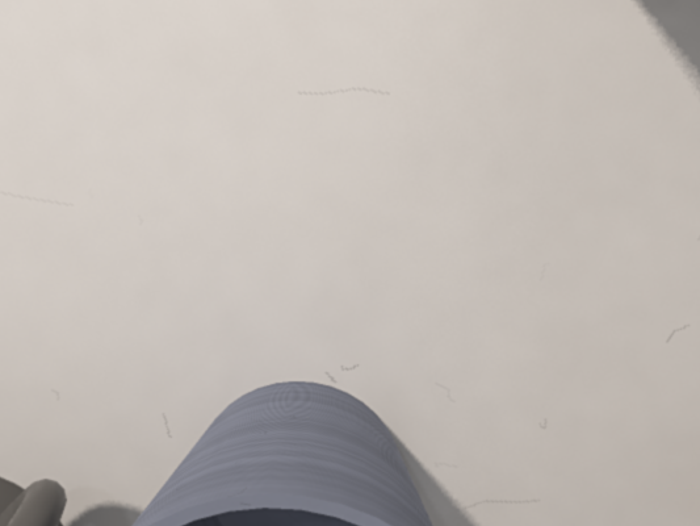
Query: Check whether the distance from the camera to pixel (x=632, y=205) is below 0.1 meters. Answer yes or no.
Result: No.
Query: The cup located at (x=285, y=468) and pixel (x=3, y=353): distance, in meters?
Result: Around 0.107 meters.
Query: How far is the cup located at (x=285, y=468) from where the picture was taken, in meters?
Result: Around 0.173 meters.
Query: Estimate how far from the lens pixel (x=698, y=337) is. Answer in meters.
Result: Around 0.235 meters.
